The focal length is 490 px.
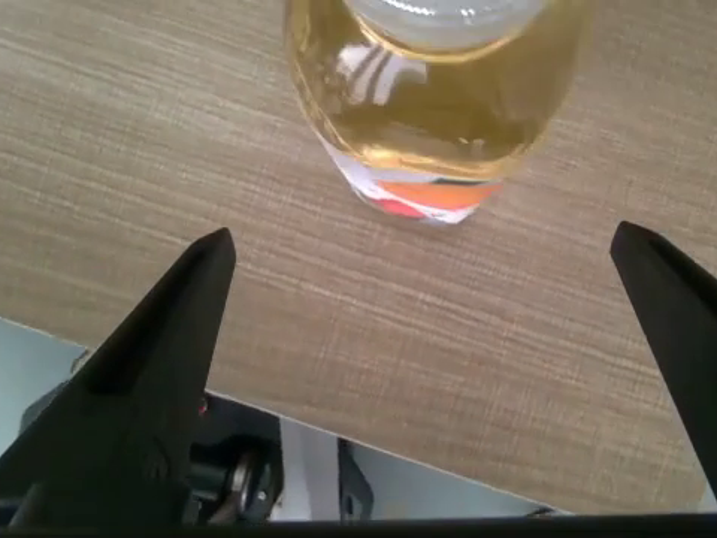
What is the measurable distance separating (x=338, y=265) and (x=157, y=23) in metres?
0.140

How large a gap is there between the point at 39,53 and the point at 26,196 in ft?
0.220

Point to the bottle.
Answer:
(427, 90)

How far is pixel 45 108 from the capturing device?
0.231 m

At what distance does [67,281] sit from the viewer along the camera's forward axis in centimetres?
22.5

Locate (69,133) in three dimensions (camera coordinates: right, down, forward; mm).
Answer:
(-131, -62, 229)

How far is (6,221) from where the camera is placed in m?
0.229

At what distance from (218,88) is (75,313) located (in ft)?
0.391

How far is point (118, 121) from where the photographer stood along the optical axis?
0.746 feet

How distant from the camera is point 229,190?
22.1 cm

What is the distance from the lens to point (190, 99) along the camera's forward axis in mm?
225

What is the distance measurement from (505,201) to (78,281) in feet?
0.635

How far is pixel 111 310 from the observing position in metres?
0.224

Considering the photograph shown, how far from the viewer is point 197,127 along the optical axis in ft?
0.735

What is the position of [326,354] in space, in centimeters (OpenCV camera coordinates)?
(-1.3, 3.8, 21.7)
